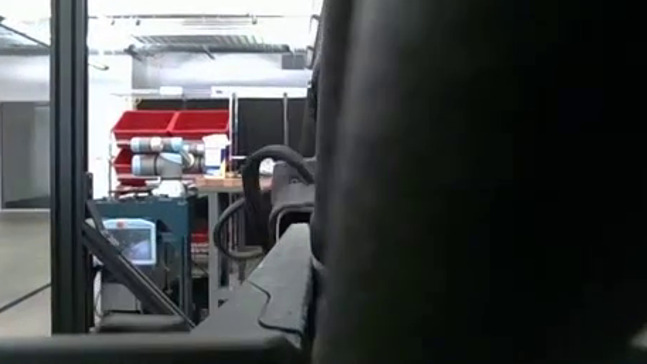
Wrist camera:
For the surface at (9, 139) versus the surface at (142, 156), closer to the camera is the surface at (142, 156).
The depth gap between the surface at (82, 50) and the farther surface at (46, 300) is 275 cm.
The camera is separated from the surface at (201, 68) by 453 cm.
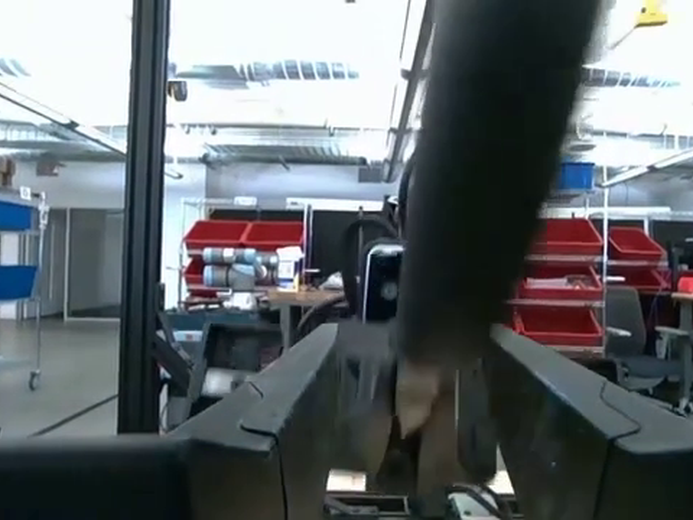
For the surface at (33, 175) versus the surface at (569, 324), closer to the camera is the surface at (569, 324).
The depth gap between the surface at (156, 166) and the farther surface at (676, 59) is 343 cm.
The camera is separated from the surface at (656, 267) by 349 cm.
